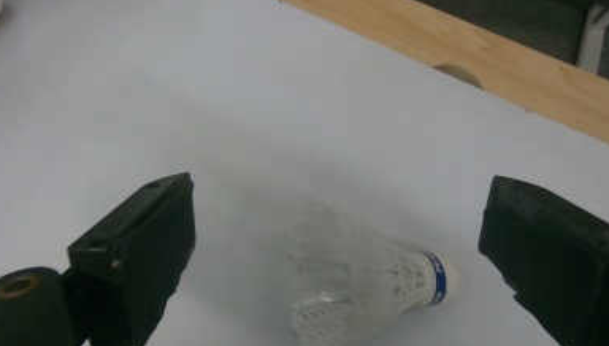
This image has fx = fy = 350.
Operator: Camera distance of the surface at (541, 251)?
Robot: 71 mm
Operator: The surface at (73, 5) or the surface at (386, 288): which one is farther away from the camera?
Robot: the surface at (73, 5)
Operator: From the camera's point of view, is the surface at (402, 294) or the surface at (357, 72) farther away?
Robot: the surface at (357, 72)
